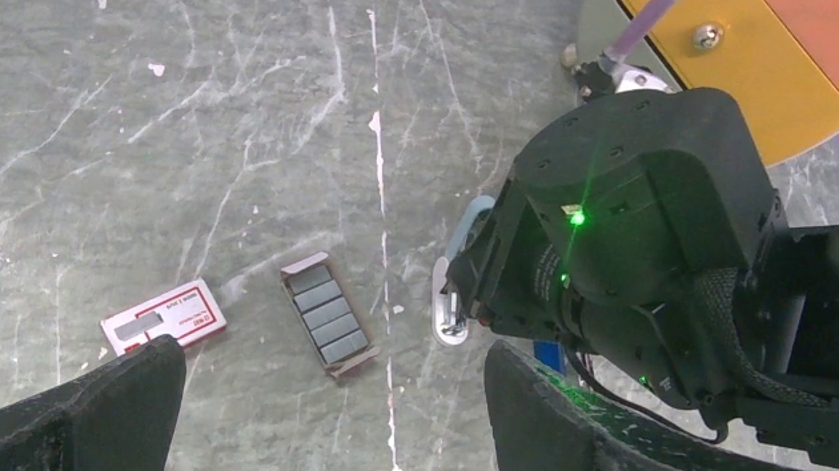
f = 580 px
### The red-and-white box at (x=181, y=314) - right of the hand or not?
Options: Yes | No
No

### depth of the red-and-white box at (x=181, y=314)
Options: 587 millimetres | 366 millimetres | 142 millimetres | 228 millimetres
366 millimetres

